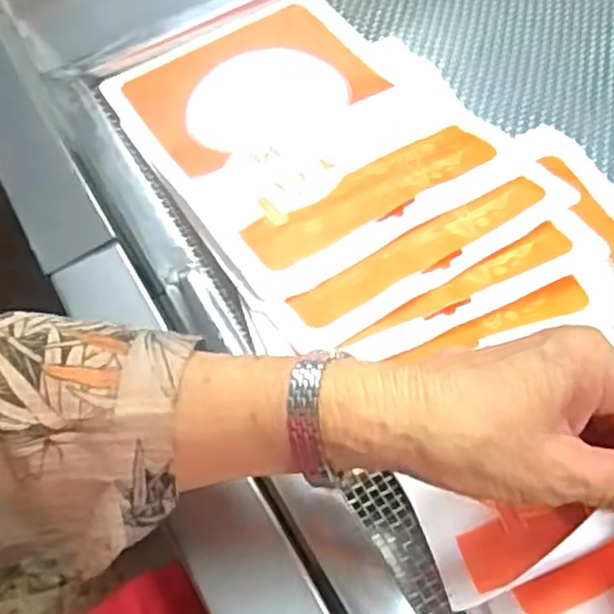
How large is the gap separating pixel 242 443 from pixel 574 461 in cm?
12.4

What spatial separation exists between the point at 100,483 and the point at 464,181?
275 mm

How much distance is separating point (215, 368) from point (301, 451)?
0.047 meters

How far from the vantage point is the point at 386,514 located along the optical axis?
0.359m

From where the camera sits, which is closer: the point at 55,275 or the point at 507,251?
the point at 507,251

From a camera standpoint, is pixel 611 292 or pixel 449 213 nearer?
pixel 611 292

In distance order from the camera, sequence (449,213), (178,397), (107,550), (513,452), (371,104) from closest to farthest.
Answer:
(513,452), (178,397), (107,550), (449,213), (371,104)

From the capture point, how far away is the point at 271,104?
52.4cm

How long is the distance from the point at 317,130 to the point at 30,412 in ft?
0.949

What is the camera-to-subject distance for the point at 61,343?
301 millimetres

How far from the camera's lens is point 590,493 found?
267 millimetres

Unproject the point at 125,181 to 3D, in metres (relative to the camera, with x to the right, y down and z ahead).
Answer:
(-0.122, -0.085, 0.505)

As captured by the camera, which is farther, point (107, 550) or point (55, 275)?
point (55, 275)

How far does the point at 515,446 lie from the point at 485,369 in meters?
0.029

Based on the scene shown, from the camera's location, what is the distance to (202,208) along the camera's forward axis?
0.472 metres

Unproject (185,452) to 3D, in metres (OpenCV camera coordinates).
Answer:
(-0.047, 0.057, 0.290)

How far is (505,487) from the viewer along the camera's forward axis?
264 millimetres

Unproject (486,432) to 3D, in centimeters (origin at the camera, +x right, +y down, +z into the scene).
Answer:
(6.4, 4.5, 25.8)

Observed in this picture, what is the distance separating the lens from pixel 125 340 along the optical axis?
0.991ft

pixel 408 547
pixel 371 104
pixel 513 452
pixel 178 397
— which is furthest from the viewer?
pixel 371 104

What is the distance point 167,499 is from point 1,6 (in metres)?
0.670

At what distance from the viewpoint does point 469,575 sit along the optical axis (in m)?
0.314

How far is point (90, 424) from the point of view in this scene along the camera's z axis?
288mm
